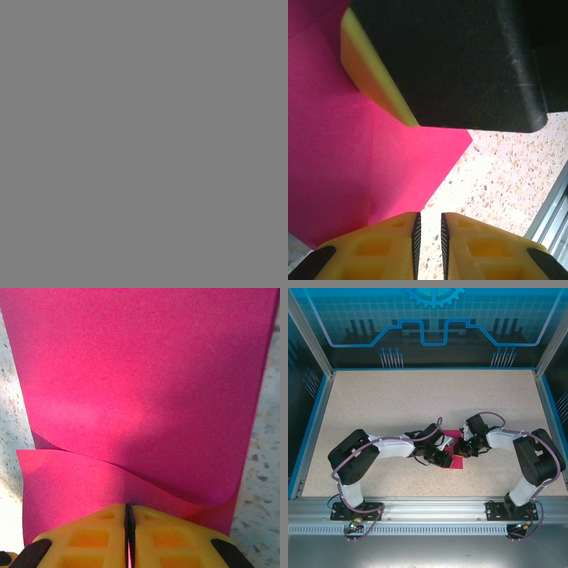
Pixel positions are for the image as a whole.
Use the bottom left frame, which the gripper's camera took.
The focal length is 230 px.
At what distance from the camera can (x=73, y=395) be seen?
0.287 ft

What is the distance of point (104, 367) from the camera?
7.5cm

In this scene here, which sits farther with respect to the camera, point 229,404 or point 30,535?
point 30,535

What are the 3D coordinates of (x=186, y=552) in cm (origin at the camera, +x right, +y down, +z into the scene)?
(1.2, 3.1, 5.7)

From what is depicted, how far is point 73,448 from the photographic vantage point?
0.324ft

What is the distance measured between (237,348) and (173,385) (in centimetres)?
1.8

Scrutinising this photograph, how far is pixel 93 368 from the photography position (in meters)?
0.078

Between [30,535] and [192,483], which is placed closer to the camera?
[192,483]

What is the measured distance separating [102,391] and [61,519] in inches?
3.13

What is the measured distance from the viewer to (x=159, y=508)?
0.270ft

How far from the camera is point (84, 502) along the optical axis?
0.345 feet

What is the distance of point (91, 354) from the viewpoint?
0.076m

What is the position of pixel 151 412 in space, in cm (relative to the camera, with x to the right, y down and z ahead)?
(0.3, -0.5, 7.1)

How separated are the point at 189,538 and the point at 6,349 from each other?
108 millimetres

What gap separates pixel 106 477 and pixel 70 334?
2.20 inches

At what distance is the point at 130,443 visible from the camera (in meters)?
0.080
